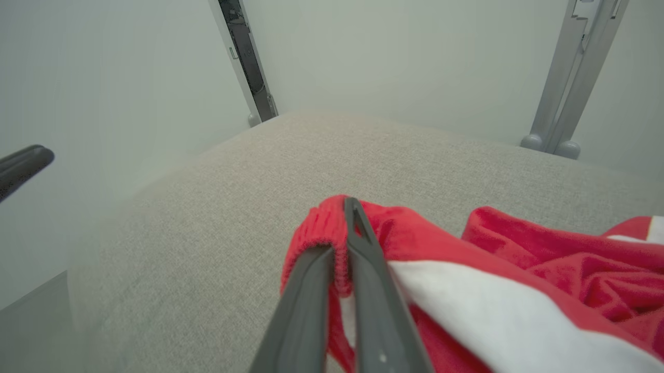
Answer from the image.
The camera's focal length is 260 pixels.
1. For this image, determine the depth of the point at (431,64). Answer in inches.
24.1
2. Which one is more distant from the lens: the point at (144,229) or the point at (220,104)?
point at (220,104)
3. I'd like to know how much farther the point at (176,160) is than the point at (72,174) from where the camera is. Answer in inches.
6.3
4. How far is the point at (60,73) from me, looking through this camera? Answer in inches.
21.8
5. What's the depth to the point at (52,183)? Answer in inches.
24.0
6. how far between the point at (52,183) and the point at (144,229)
Answer in inches.
21.7
